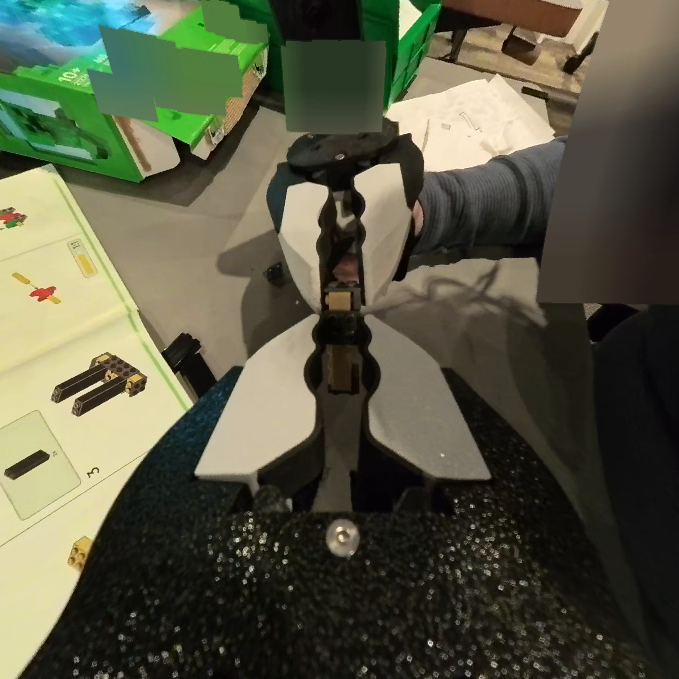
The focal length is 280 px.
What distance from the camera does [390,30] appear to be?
0.296 m

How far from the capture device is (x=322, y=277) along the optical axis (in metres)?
0.133

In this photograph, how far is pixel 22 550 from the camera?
0.156 m

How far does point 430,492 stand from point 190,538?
4.8 centimetres

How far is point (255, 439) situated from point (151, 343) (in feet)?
0.567

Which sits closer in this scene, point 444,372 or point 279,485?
point 279,485

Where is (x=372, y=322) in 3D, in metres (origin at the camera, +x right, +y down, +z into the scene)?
(0.014, -0.007, 0.119)

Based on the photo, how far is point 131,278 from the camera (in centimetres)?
24.3

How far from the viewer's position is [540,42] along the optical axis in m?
2.413

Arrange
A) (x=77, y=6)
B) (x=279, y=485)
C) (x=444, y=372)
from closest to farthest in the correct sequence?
(x=279, y=485), (x=444, y=372), (x=77, y=6)

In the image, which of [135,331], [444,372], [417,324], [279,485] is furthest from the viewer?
[417,324]

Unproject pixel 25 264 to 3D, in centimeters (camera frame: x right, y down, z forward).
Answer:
(-25.7, -6.1, 23.3)

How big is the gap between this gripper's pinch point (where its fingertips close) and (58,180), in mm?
335

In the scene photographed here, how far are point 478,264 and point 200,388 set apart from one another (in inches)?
11.22

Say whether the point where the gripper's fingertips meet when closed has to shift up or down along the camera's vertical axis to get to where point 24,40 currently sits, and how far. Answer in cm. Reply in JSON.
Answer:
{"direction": "up", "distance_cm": 24.4}

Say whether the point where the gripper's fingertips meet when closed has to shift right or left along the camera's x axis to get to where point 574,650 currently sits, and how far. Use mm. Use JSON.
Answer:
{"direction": "right", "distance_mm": 32}

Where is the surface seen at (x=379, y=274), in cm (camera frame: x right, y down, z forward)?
(1.8, -3.0, 13.0)

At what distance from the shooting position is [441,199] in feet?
0.807

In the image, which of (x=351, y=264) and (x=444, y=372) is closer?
(x=444, y=372)

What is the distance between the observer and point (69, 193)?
10.67 inches

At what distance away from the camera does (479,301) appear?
0.904ft

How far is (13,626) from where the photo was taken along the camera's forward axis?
14.4 centimetres

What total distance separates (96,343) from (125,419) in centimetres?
5.8

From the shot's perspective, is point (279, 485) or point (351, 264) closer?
point (279, 485)

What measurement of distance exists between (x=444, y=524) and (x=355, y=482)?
15.6cm

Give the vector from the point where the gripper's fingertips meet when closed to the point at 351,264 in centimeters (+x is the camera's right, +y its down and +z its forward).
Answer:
(0.9, -4.5, 6.3)

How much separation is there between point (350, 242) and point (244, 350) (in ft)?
0.381
